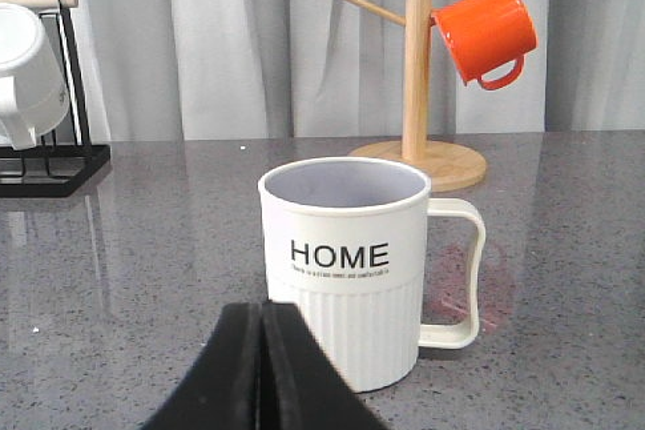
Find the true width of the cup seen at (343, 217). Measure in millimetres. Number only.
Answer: 102
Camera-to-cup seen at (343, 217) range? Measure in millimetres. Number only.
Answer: 282
